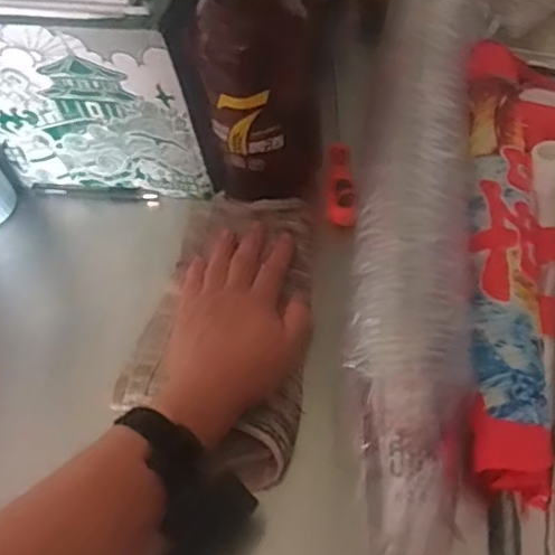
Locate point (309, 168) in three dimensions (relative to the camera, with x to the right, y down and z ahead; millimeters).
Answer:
(31, -103, 604)

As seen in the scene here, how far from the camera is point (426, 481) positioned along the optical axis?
41.4 cm

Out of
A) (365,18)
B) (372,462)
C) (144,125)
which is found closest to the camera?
(372,462)

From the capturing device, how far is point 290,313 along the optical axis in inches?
21.34

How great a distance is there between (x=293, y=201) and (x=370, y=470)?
0.271 m

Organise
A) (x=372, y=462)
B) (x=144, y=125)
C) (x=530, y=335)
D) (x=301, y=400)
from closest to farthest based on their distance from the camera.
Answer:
(x=372, y=462), (x=530, y=335), (x=301, y=400), (x=144, y=125)

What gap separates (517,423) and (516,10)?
48.1 cm

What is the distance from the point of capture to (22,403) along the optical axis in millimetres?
1002

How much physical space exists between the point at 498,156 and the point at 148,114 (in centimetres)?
31.4

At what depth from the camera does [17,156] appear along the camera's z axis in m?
0.649

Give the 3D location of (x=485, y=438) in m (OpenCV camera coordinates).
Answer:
(0.145, 0.112, 0.449)

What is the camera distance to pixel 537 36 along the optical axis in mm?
760

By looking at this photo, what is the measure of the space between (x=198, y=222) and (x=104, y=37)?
183mm

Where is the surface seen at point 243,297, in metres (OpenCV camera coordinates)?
(-0.027, 0.015, 0.542)

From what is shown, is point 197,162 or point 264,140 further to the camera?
point 197,162

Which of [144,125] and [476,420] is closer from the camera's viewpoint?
[476,420]

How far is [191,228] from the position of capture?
0.614 m

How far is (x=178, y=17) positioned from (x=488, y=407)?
37.2cm

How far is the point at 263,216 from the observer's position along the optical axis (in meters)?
0.613

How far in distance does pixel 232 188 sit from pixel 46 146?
0.590 ft

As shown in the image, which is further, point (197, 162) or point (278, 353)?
point (197, 162)

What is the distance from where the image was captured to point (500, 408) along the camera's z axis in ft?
1.494

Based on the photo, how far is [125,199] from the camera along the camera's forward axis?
0.672m
